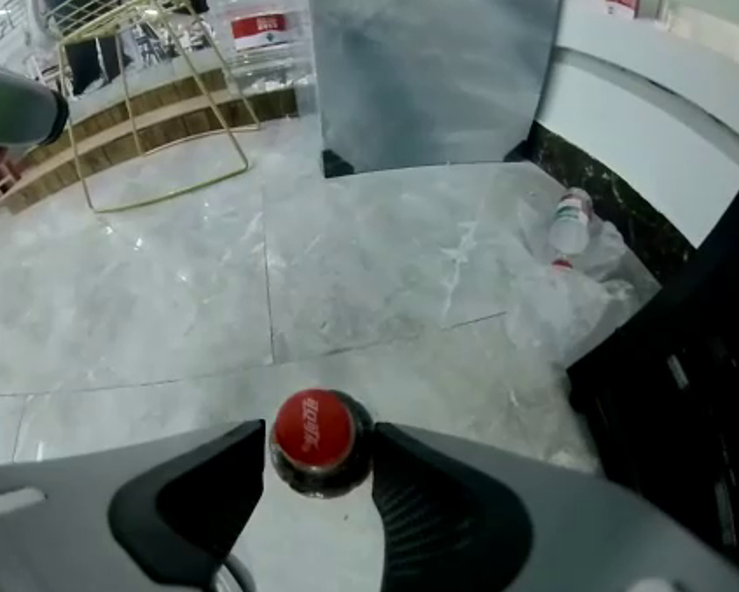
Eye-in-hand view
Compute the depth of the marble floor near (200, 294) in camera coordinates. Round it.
Approx. 32cm.
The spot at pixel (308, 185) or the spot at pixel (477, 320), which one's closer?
The spot at pixel (477, 320).
